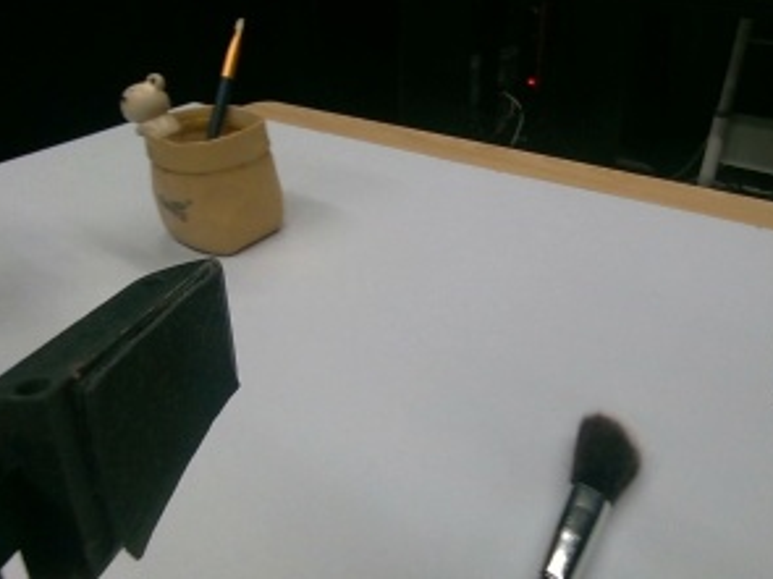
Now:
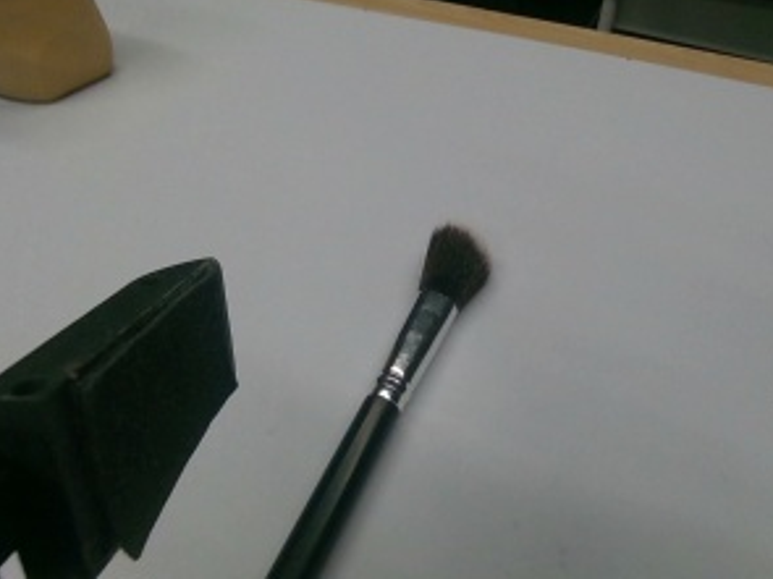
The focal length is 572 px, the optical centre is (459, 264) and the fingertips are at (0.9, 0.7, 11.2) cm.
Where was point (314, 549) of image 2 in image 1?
out of view
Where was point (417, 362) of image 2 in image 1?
[575, 562]
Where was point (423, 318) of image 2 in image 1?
[577, 515]
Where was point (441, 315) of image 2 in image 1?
[595, 512]
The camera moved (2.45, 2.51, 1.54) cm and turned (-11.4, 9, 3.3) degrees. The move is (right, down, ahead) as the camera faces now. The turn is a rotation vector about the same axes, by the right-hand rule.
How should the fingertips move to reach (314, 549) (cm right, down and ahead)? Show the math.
Same point in image 1: out of view, so can't triangulate
Estimated depth ≈ 14.2 cm
Right of the camera = (x - centre x) * depth / focal length = (314 - 459) * 14.2 / 572 = -3.6 cm
Down from the camera = (y - centre y) * depth / focal length = (549 - 264) * 14.2 / 572 = 7.1 cm
From the fingertips = (right, down, depth) - fingertips = (-3.6, 7.1, 14.2) - (0.9, 0.7, 11.2) = (-4.5, 6.4, 3.0) cm
Is that point where the fingertips would close? no
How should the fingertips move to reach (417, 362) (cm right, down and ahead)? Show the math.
Same point in image 1: (575, 562)
Lens distortion: small
With the camera's turn undone = (575, 562) rotated by (11.4, -9, -3.3) degrees = (490, 421)
Parallax in x = 490 - 417 = 73 px
Pixels from centre = 490 - 459 = 31 px
Depth = (focal length * move right - pixels from centre * move ahead) / parallax = (572 * 2.45 - 31 * 1.54) / 73 = (1401.4 - 47.74) / 73 = 1353.66 / 73 = 18.5 cm
Right of the camera = (x - centre x) * depth / focal length = (417 - 459) * 18.5 / 572 = -1.4 cm
Down from the camera = (y - centre y) * depth / focal length = (362 - 264) * 18.5 / 572 = 3.2 cm
From the fingertips = (right, down, depth) - fingertips = (-1.4, 3.2, 18.5) - (0.9, 0.7, 11.2) = (-2.3, 2.5, 7.3) cm
Is that point where the fingertips would close? no
